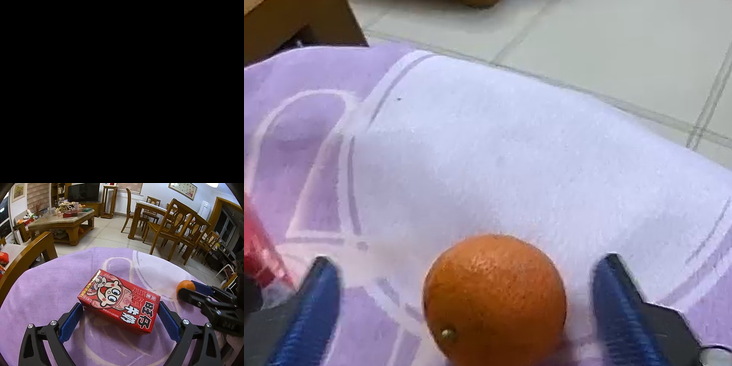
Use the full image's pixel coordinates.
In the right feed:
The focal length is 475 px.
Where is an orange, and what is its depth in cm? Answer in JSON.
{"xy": [495, 306], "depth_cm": 10.5}
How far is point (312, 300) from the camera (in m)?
0.10
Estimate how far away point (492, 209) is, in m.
0.15
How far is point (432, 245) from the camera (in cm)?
14.8
